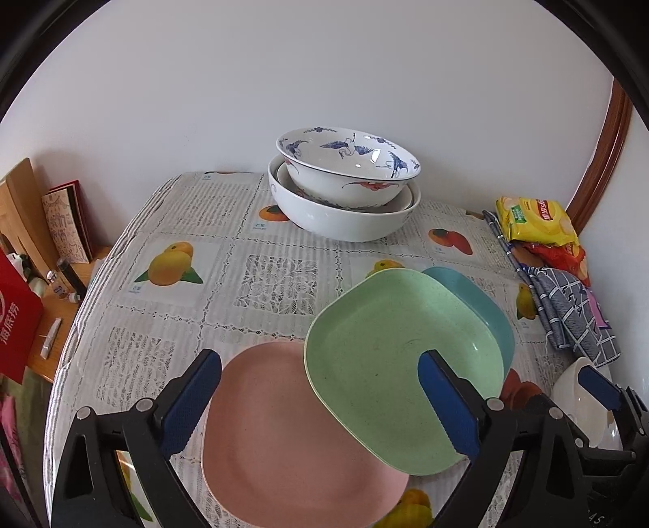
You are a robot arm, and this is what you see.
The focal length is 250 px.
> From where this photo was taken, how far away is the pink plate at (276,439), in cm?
Somewhere near 15.6 cm.
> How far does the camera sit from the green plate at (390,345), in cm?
18.9 cm from the camera.
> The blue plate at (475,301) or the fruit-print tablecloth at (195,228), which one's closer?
It's the blue plate.
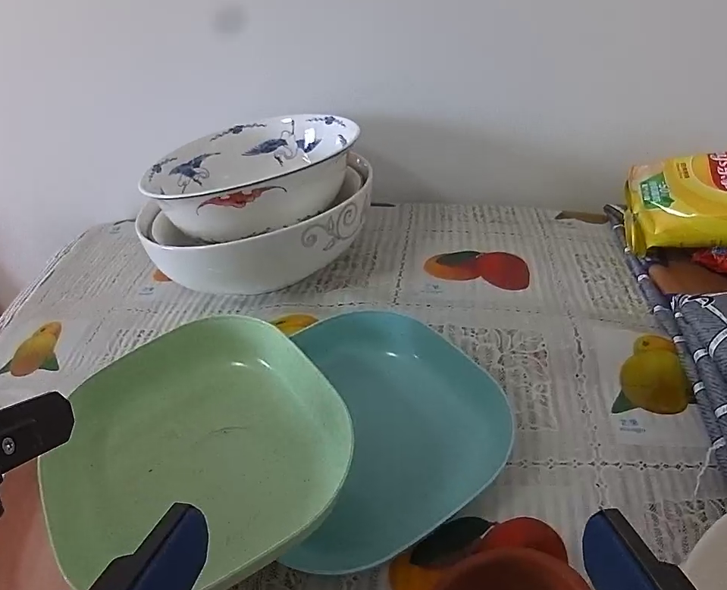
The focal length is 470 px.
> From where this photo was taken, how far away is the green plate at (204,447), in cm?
Somewhere near 21.2 cm.
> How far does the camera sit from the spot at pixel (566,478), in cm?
21.1 cm from the camera.
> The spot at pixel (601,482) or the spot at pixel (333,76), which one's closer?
It's the spot at pixel (601,482).
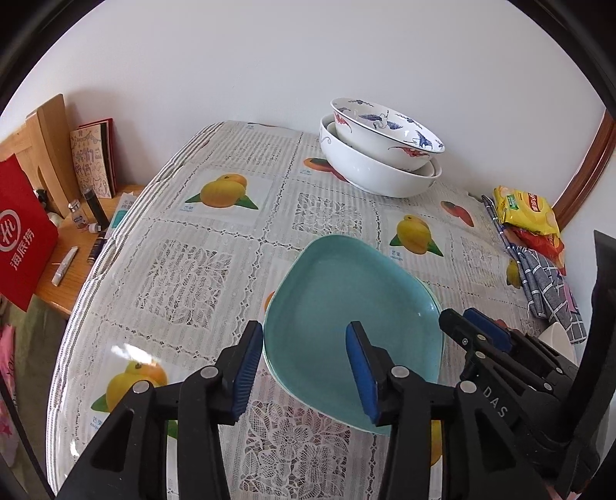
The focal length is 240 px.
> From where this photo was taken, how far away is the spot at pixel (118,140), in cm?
Somewhere near 39.6 cm.
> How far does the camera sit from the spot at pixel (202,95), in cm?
34.8 cm from the camera.
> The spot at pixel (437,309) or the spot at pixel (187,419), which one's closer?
It's the spot at pixel (187,419).
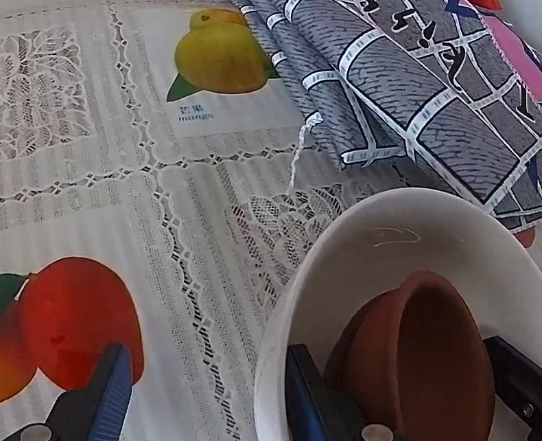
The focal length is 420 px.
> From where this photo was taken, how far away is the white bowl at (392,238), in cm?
Somewhere near 13.6 cm.
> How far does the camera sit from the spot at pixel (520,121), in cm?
24.1 cm from the camera.
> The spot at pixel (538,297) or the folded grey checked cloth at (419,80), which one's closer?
It's the spot at pixel (538,297).
